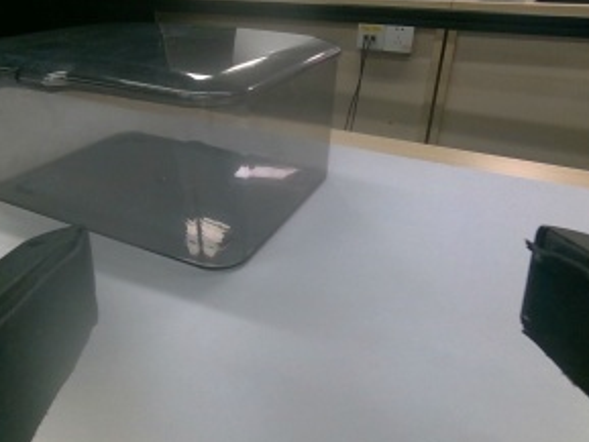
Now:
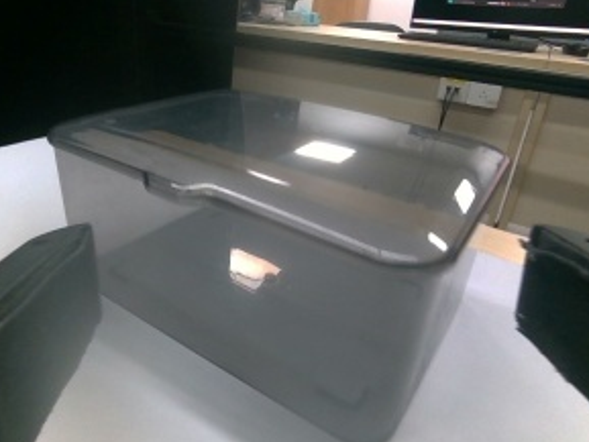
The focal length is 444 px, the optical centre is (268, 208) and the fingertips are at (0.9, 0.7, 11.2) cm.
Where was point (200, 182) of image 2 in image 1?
[60, 69]
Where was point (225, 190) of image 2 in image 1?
[81, 73]
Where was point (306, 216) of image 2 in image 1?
[140, 79]
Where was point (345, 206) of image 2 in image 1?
[168, 68]
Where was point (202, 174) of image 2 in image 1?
[64, 64]
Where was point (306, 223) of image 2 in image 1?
[139, 83]
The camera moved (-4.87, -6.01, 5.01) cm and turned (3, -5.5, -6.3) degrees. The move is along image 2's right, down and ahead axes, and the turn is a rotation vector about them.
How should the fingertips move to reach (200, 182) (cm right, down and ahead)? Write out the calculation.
In image 1: (60, 69)
Lens distortion: small
With the camera's turn undone = (60, 69) rotated by (-3, 5.5, 6.3) degrees = (127, 80)
Disparity in y = 80 − 182 = -102 px
Pixels from centre = 80 − 208 = -128 px
Depth = (focal length × move down − pixels from centre × move ahead) ÷ disparity = (444 × (-6.01) − (-128) × 5.01) ÷ (-102) = (-2668.44 − (-641.28)) ÷ (-102) = -2027.16 ÷ (-102) = 19.9 cm
Right of the camera = (x − centre x) × depth ÷ focal length = (200 − 268) × 19.9 ÷ 444 = -3.0 cm
Down from the camera = (y − centre y) × depth ÷ focal length = (182 − 208) × 19.9 ÷ 444 = -1.2 cm
Offset = (right, down, depth) − fingertips = (-3.0, -1.2, 19.9) − (0.9, 0.7, 11.2) = (-3.9, -1.9, 8.7) cm
Between the fingers? no
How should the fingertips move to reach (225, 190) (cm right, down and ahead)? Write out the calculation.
In image 1: (81, 73)
Lens distortion: small
With the camera's turn undone = (81, 73) rotated by (-3, 5.5, 6.3) degrees = (145, 86)
Disparity in y = 86 − 190 = -104 px
Pixels from centre = 86 − 208 = -122 px
Depth = (focal length × move down − pixels from centre × move ahead) ÷ disparity = (444 × (-6.01) − (-122) × 5.01) ÷ (-104) = (-2668.44 − (-611.22)) ÷ (-104) = -2057.22 ÷ (-104) = 19.8 cm
Right of the camera = (x − centre x) × depth ÷ focal length = (225 − 268) × 19.8 ÷ 444 = -1.9 cm
Down from the camera = (y − centre y) × depth ÷ focal length = (190 − 208) × 19.8 ÷ 444 = -0.8 cm
Offset = (right, down, depth) − fingertips = (-1.9, -0.8, 19.8) − (0.9, 0.7, 11.2) = (-2.8, -1.5, 8.6) cm
Between the fingers? no
